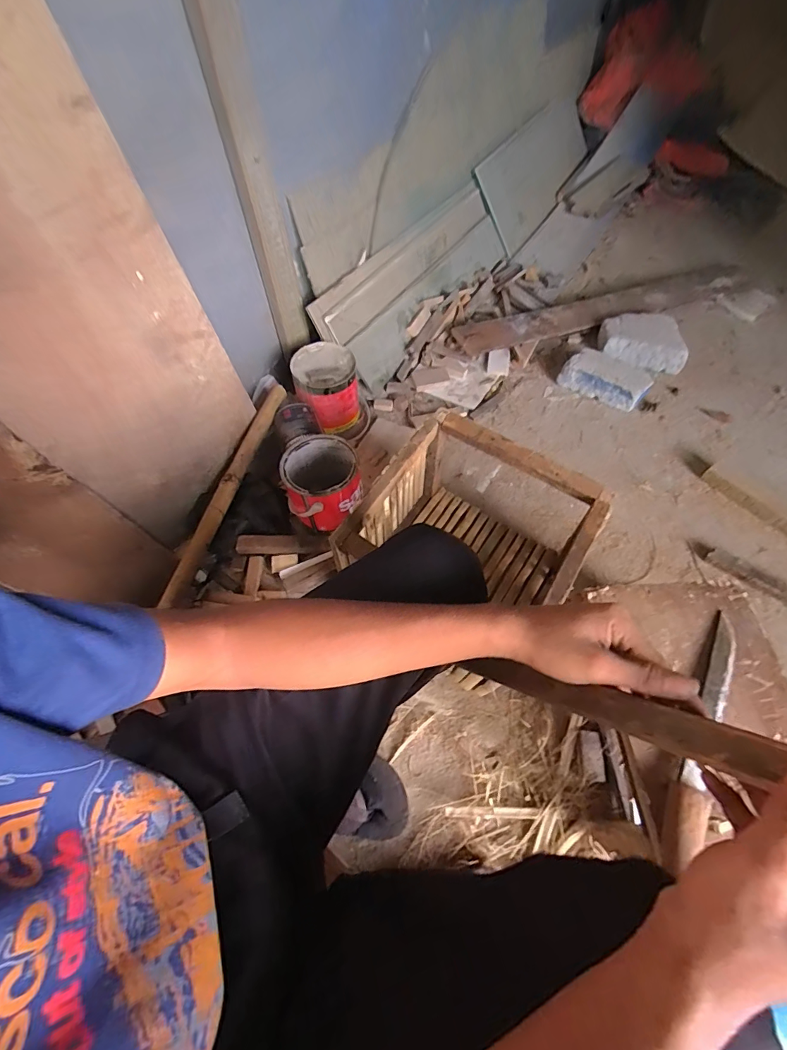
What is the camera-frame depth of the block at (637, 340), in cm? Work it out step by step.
Edges: (600, 326), (688, 358)
Actual size across the line of sight ≈ 26.4 cm
Size in the image = √((688 - 600)² + (358 - 326)²) = 94 px
Focal length ≈ 410 px
Distance = focal length · actual size / size in the image = 410 · 26.4 / 94 = 115.1 cm
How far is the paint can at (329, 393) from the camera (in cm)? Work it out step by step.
Edges: (327, 341), (327, 434)
Actual size across the line of sight ≈ 23.2 cm
Size in the image = 434 - 341 = 93 px
Distance = focal length · actual size / size in the image = 410 · 23.2 / 93 = 102.3 cm
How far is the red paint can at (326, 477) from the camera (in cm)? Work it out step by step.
Edges: (321, 434), (321, 533)
Actual size across the line of sight ≈ 20.3 cm
Size in the image = 533 - 434 = 99 px
Distance = focal length · actual size / size in the image = 410 · 20.3 / 99 = 84.1 cm
